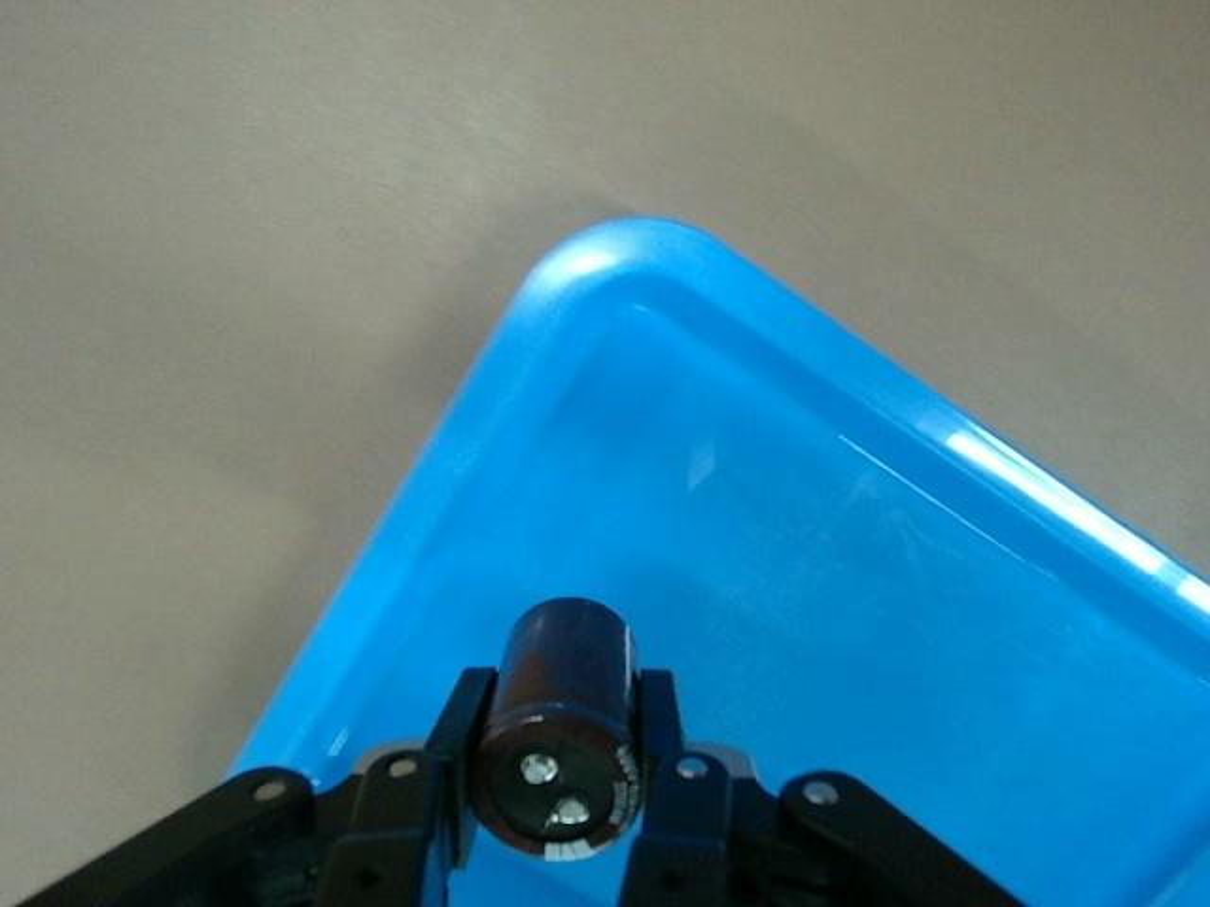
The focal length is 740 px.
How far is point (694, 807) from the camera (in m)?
0.107
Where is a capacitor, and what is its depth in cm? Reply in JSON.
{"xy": [558, 751], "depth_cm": 12.1}
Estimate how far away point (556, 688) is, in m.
0.129
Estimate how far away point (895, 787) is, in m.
0.262
